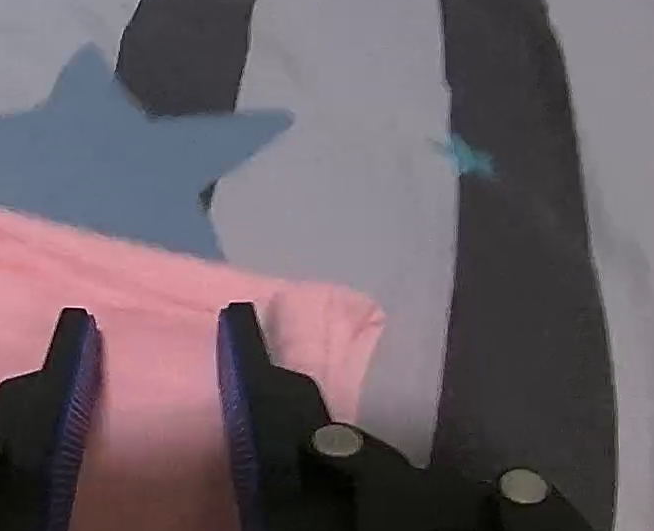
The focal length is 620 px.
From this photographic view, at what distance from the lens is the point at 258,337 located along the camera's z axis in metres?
0.110

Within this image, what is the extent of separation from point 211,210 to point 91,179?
3.6cm

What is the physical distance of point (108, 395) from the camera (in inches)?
4.62

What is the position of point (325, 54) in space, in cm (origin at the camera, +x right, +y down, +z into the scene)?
(0.1, -6.7, 19.1)

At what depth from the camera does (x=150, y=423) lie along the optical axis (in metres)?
0.116

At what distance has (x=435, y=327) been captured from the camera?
0.147 meters

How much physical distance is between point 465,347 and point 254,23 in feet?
0.416

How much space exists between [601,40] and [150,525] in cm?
21.1

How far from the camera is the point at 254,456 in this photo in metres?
0.085

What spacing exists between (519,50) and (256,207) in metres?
0.110

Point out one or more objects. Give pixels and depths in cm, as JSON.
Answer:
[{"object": "blue star", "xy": [109, 164], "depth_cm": 16.4}]

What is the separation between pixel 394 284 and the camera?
0.499ft

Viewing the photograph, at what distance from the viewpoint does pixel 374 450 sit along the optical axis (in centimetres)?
8.4

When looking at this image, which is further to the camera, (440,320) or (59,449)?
(440,320)

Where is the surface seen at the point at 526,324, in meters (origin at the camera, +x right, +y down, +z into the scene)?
(0.051, 0.016, 0.149)

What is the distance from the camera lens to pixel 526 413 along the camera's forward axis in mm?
138

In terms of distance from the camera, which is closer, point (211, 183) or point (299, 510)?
point (299, 510)

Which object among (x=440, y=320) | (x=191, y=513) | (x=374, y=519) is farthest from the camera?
(x=440, y=320)
